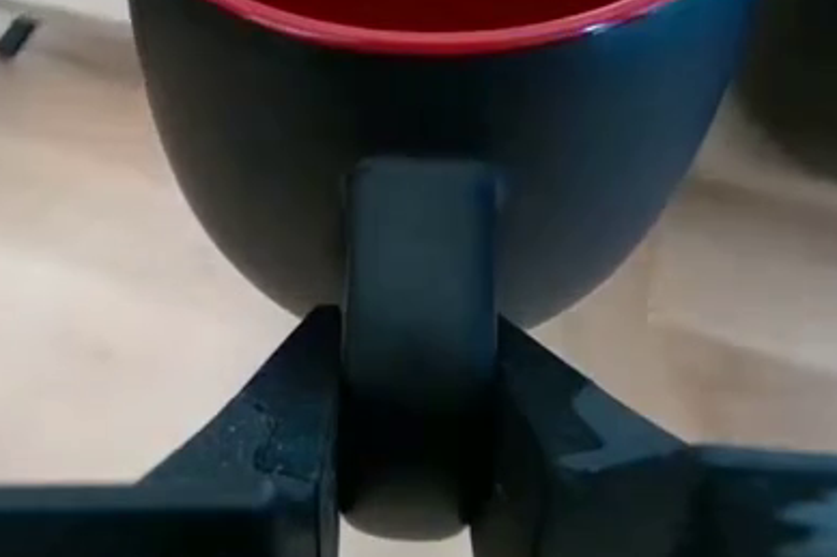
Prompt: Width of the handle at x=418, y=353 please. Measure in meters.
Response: about 0.018m

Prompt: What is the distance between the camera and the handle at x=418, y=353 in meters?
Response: about 0.079m

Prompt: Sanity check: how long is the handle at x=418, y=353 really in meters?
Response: about 0.046m

